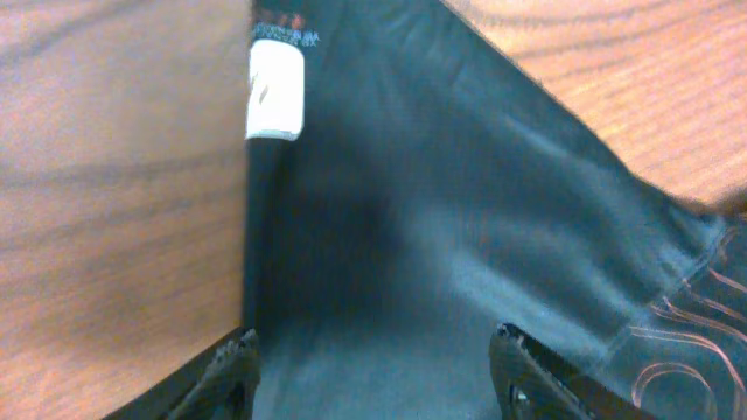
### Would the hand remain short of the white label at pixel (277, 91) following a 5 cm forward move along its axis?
yes

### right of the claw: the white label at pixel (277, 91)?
no

